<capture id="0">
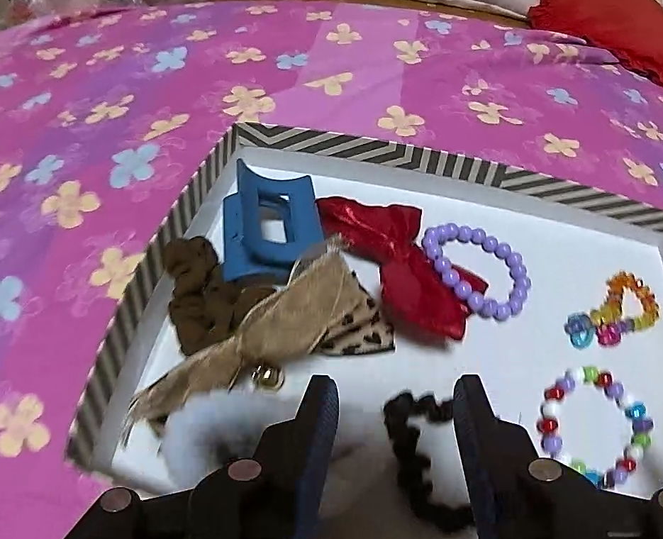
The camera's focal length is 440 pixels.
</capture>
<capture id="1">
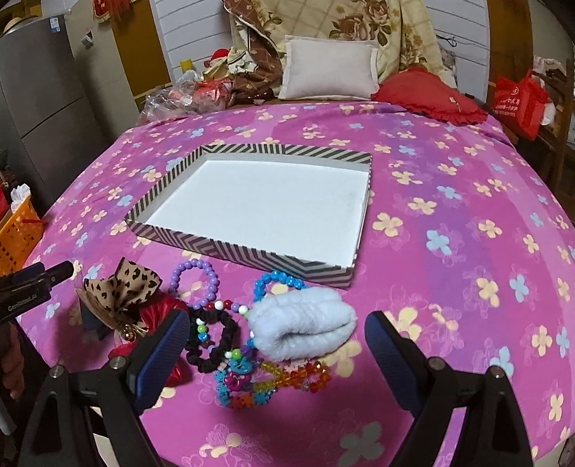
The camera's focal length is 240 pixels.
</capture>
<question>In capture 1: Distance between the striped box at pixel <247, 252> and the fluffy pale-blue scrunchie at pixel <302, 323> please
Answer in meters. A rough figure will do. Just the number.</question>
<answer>0.10</answer>
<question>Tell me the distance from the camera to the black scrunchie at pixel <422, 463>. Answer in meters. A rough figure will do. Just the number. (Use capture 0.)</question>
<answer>0.17</answer>
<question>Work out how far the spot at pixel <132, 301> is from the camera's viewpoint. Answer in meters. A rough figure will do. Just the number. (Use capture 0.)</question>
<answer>0.19</answer>
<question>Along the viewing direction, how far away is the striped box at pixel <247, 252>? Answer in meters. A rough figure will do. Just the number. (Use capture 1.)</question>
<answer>0.24</answer>
